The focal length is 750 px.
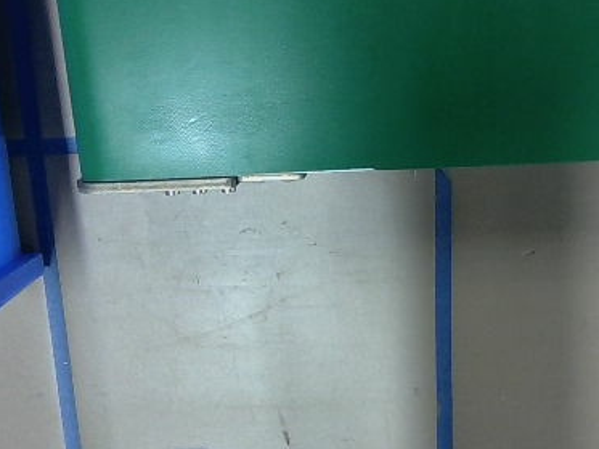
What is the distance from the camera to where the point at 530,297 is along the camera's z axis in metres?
0.455

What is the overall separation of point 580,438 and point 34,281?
361 millimetres

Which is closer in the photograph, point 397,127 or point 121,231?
point 397,127

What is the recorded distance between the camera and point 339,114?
372 mm

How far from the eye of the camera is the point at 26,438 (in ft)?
1.705

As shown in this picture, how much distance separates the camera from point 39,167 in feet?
1.534

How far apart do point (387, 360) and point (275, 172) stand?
16.3 cm

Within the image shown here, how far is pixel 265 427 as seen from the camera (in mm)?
499

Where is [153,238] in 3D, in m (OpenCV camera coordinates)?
(-0.088, 0.008, 0.472)

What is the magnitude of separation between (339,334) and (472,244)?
101mm

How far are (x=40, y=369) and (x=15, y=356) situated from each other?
0.018 meters

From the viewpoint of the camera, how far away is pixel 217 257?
18.53 inches

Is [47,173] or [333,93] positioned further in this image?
[47,173]

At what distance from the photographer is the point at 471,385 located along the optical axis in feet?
1.559

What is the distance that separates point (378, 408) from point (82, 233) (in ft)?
0.703

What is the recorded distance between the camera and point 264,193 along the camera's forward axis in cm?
45.6

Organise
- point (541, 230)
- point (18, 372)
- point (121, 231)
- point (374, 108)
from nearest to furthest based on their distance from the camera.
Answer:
point (374, 108), point (541, 230), point (121, 231), point (18, 372)

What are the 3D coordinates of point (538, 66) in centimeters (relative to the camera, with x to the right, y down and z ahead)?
(11.7, -7.8, 35.7)

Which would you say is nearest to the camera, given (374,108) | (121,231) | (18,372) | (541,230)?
(374,108)

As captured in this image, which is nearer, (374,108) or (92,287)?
(374,108)

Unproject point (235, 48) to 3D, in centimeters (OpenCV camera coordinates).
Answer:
(-3.1, -8.6, 37.2)

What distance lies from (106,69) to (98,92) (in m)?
0.012

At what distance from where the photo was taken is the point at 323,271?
466mm
